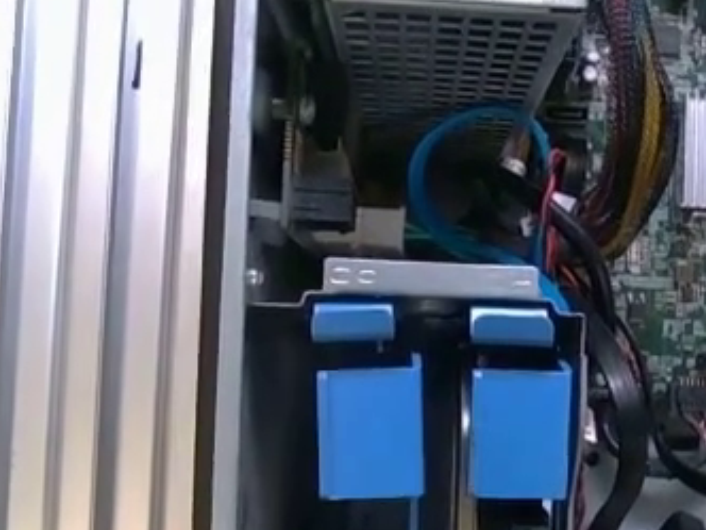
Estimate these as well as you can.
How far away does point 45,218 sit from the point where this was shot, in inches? 13.3 in
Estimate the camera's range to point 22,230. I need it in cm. 33.8 cm
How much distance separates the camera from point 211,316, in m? 0.160 m
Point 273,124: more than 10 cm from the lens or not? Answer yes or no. yes
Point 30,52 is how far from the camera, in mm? 346 mm
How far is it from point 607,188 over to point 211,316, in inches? 5.2 in
